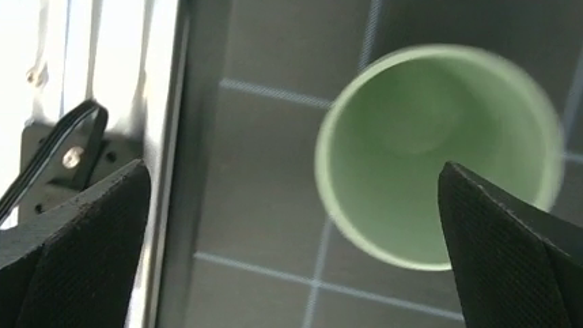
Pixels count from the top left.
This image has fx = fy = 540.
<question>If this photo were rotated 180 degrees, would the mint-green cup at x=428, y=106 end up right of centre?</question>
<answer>no</answer>
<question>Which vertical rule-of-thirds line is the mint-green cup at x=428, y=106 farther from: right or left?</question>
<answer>left</answer>
